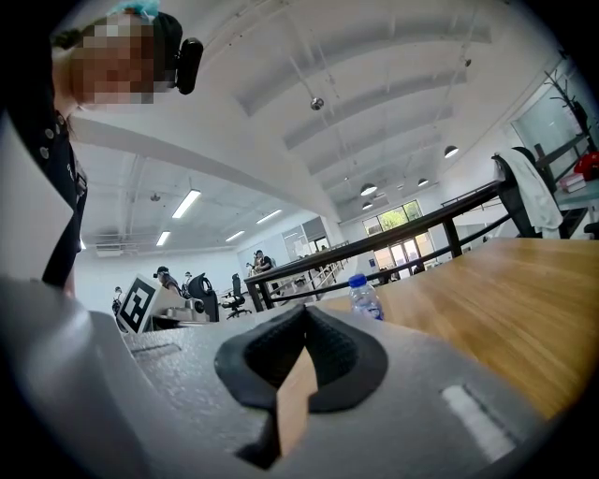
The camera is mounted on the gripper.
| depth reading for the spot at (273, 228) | 6.11 meters |
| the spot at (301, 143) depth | 3.32 meters |
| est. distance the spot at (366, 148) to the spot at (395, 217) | 3.51 meters |
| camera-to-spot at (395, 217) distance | 5.75 meters |
